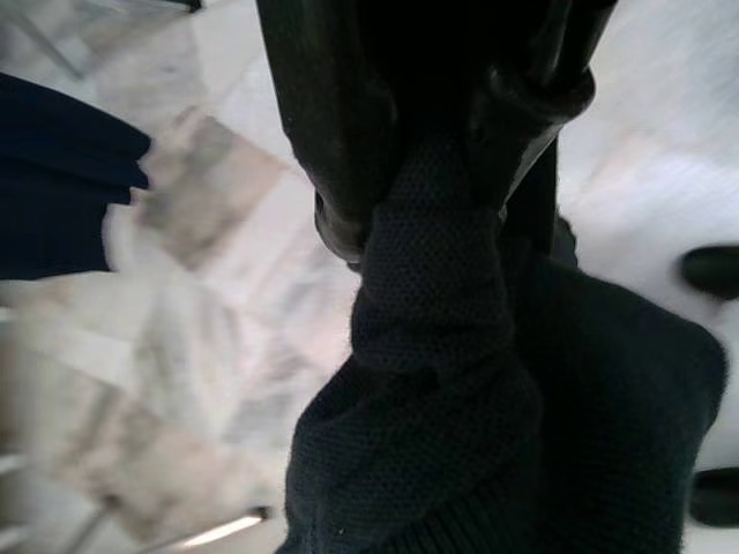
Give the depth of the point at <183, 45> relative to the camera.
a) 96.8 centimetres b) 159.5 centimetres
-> a)
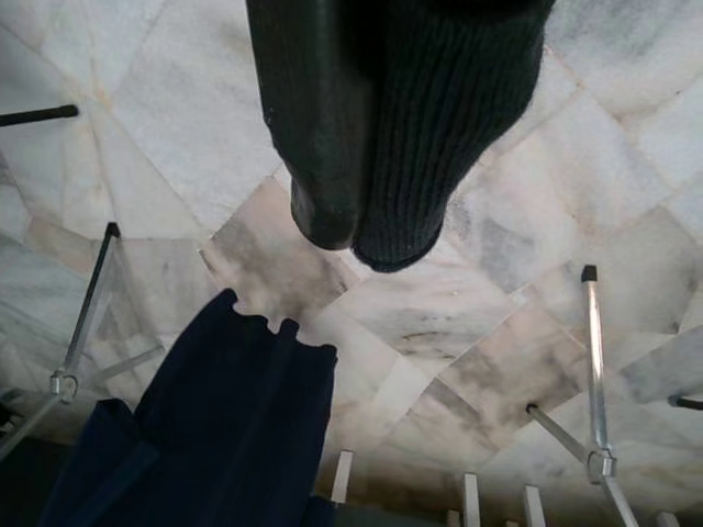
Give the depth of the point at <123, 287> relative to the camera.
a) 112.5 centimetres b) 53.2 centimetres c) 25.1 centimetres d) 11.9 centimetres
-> a)
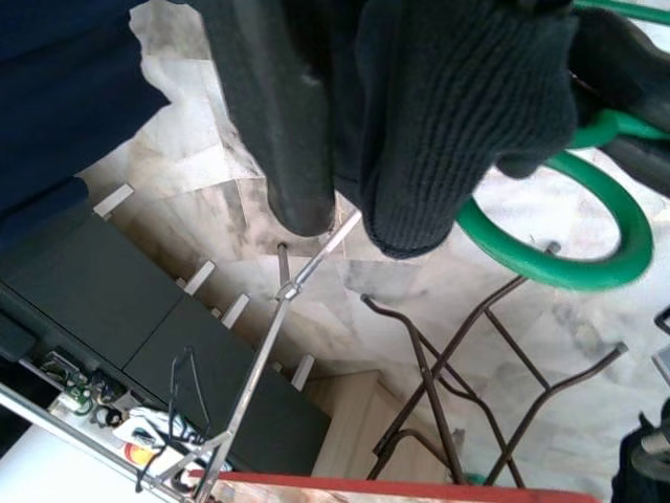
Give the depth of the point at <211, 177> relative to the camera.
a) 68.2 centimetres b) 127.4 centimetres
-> b)
